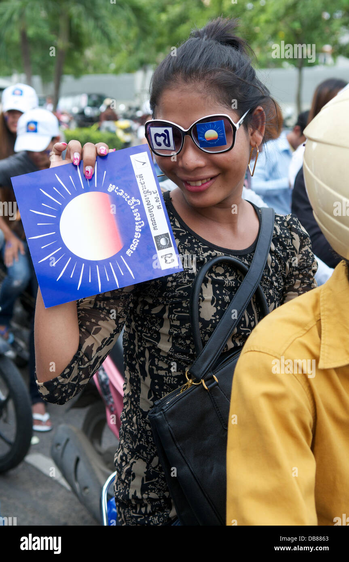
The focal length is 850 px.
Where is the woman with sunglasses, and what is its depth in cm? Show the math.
Position in the image: (200, 234)
Opposite edges: (122, 521), (232, 22)
Size in the image = sqrt((232 - 122)^2 + (521 - 22)^2) = 511 px
Physical size: about 82.4 cm
Depth = focal length * physical size / size in the image = 850 * 82.4 / 511 = 137.1 cm
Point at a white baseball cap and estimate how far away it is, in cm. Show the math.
Position in the image: (36, 130)
Opposite edges: (15, 151), (52, 113)
Size in the image = sqrt((52 - 15)^2 + (151 - 113)^2) = 53 px
Physical size: about 17.8 cm
Depth = focal length * physical size / size in the image = 850 * 17.8 / 53 = 285.5 cm
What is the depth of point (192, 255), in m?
1.354
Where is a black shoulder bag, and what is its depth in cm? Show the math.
Position in the image: (207, 400)
Opposite edges: (180, 522), (263, 207)
Size in the image = sqrt((263 - 180)^2 + (522 - 207)^2) = 326 px
Physical size: about 50.3 cm
Depth = focal length * physical size / size in the image = 850 * 50.3 / 326 = 131.2 cm
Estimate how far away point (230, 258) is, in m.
1.352
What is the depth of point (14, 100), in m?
3.109
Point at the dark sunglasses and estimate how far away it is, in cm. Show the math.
Position in the image: (198, 131)
Opposite edges: (147, 138), (236, 130)
Size in the image = sqrt((236 - 147)^2 + (138 - 130)^2) = 89 px
Physical size: about 14.0 cm
Depth = focal length * physical size / size in the image = 850 * 14.0 / 89 = 133.7 cm
